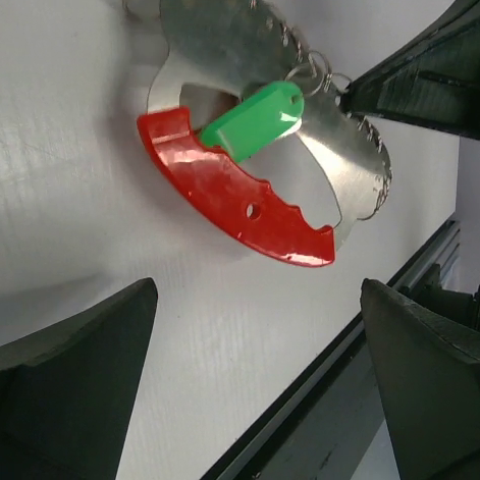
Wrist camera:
Out of the red crescent grip at (227, 191) and the green tag at (255, 119), which is closer to where the gripper's fingertips are? Return JSON.
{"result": "red crescent grip"}
Is it at most 42 mm in a straight line from the gripper's fingertips to the metal plate at (227, 42)? Return JSON.
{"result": false}
